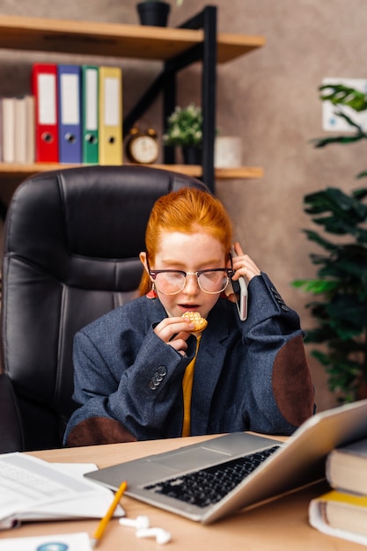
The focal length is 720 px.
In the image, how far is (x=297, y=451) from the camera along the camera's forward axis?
704mm

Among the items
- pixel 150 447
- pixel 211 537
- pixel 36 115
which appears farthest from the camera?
pixel 36 115

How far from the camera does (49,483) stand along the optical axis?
2.72ft

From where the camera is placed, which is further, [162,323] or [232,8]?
[232,8]

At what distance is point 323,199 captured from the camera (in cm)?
279

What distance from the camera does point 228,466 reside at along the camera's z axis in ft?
2.92

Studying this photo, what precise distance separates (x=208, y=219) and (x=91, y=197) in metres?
0.46

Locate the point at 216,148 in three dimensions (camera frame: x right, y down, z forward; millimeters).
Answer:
(122, -478, 2717)

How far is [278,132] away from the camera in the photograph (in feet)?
10.2

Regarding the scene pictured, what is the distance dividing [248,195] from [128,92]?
0.66 metres

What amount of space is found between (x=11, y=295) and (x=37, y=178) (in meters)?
0.27

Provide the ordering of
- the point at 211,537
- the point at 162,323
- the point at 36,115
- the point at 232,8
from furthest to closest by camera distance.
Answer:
the point at 232,8, the point at 36,115, the point at 162,323, the point at 211,537

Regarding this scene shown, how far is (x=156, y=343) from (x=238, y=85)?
6.85 ft

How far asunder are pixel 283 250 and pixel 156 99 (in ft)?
2.79

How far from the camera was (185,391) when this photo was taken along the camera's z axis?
1346mm

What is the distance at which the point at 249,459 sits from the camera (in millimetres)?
928

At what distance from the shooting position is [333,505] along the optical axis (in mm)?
750

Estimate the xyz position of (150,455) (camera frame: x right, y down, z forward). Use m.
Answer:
(-0.05, 0.24, 0.98)

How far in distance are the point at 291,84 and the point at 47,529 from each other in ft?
8.80

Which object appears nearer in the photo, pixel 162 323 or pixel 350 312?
pixel 162 323

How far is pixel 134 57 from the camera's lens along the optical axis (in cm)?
282

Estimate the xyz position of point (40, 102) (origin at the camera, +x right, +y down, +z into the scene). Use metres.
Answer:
(-0.48, -0.59, 2.45)
